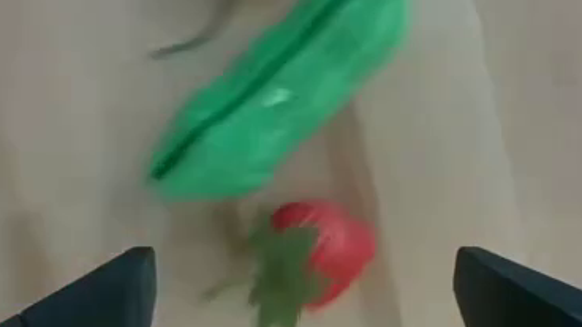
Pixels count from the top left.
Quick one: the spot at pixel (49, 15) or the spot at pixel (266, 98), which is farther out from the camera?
The spot at pixel (49, 15)

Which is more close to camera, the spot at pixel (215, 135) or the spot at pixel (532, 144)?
The spot at pixel (215, 135)

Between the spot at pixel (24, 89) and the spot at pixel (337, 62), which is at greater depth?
The spot at pixel (24, 89)

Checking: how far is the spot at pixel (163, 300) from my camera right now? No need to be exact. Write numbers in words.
Seventeen centimetres

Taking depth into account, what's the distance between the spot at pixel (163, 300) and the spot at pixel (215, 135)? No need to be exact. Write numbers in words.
Six centimetres

